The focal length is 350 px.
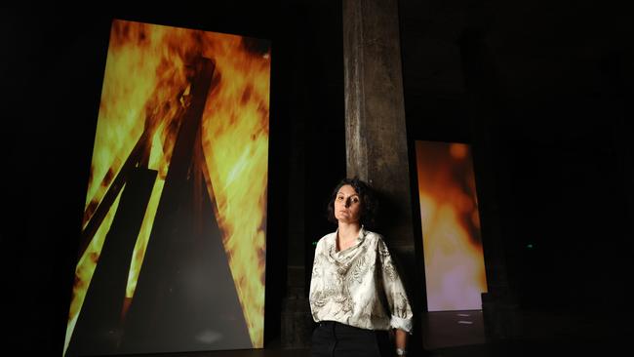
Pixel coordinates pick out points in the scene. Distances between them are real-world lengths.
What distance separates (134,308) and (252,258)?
6.04 feet

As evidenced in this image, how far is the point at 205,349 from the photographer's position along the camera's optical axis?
17.6 ft

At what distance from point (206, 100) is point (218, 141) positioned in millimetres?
799

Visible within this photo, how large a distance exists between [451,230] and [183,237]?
26.1 feet

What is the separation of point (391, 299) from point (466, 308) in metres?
9.96

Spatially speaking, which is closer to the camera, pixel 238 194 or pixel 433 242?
pixel 238 194

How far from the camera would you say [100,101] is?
573 cm

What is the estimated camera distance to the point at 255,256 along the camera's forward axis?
5.79 metres

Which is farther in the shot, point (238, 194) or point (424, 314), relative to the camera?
point (424, 314)

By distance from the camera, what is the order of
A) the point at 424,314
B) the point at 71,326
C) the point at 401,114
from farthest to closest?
the point at 424,314 → the point at 71,326 → the point at 401,114

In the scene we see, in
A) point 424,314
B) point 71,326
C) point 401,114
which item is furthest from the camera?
point 424,314

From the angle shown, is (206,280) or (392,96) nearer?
(392,96)

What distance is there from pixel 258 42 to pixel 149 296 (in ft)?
15.9

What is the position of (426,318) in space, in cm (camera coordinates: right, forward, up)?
(295, 946, -376)

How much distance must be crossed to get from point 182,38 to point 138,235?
140 inches

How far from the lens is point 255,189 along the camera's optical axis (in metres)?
6.07

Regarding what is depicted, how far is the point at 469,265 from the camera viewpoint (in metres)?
10.5

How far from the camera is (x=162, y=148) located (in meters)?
5.89

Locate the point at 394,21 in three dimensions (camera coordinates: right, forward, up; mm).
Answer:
(669, 3037, 1350)

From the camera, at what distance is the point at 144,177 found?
568cm

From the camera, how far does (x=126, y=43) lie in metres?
6.04

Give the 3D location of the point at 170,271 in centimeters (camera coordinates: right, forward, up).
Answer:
(-228, 547, -145)

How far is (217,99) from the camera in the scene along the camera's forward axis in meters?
6.32
